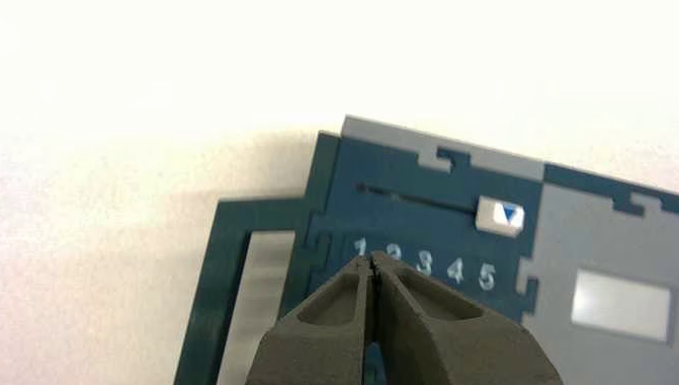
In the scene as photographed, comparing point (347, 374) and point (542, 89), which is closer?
point (347, 374)

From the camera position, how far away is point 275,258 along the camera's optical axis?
0.937 feet

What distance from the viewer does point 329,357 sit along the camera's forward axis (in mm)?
74

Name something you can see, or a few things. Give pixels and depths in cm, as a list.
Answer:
- white slider [500,215]: 20.6 cm

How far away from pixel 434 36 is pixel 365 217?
0.588 feet

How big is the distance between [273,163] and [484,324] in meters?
0.228

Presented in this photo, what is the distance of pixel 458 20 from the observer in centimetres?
32.5

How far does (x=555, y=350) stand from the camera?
0.674ft

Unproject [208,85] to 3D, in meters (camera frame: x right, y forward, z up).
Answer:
(-0.090, 0.303, 0.074)

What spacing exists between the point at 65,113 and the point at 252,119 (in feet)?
0.408

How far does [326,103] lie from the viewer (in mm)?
306

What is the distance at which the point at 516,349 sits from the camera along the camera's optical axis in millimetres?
76

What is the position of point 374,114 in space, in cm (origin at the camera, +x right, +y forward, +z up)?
(2.5, 30.7, 5.4)

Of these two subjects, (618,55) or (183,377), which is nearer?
(183,377)

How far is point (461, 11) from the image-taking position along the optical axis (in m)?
0.326

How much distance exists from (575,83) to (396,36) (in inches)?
5.41

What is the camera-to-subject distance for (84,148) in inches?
11.40

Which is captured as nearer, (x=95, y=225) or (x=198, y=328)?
(x=198, y=328)
